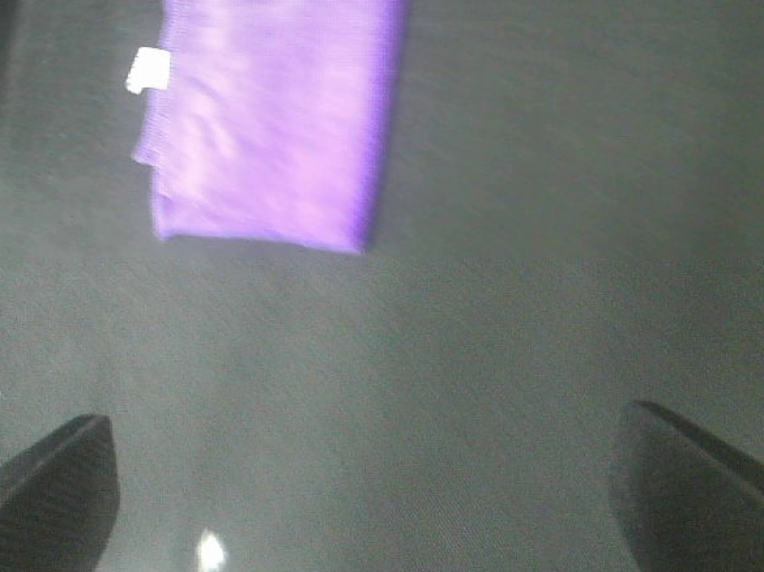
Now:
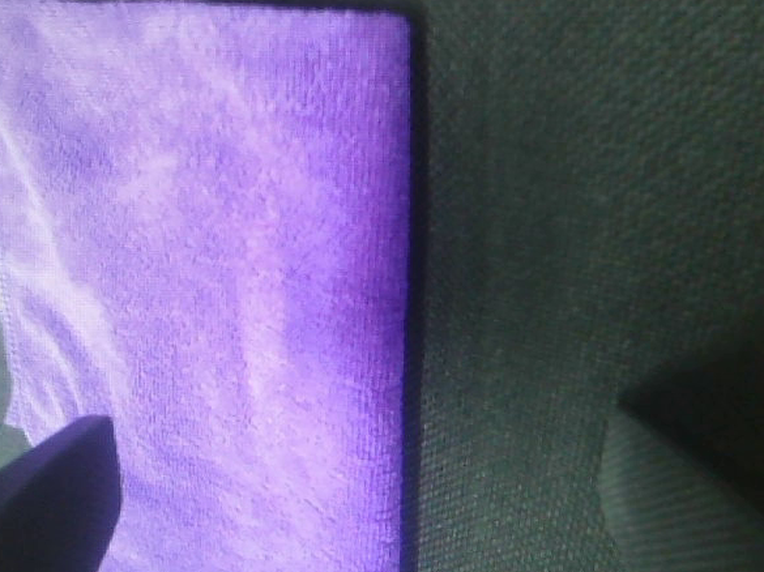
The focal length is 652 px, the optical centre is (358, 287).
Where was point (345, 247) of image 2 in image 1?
[386, 37]
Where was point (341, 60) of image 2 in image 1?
out of view
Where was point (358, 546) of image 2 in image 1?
[370, 172]
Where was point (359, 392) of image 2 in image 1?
[383, 98]
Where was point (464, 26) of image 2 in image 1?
out of view
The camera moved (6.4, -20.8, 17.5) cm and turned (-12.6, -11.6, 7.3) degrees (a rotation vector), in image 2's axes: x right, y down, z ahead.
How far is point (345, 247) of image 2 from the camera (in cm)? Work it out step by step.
Same point in image 1: (386, 37)
Lens distortion: small
With the camera's turn undone = (386, 37) rotated by (12.6, 11.6, -7.3) degrees = (486, -167)
Shift in y = -167 - 247 = -414 px
Pixels from centre = -167 - 287 = -454 px
Depth = (focal length · move down - pixels from centre · move ahead) / shift = (652 · (-20.8) - (-454) · 17.5) / (-414) = (-13561.6 - (-7945)) / (-414) = -5616.6 / (-414) = 13.6 cm
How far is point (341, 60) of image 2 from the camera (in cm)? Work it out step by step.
Same point in image 1: out of view, so can't triangulate
Depth by eye ≈ 12.7 cm
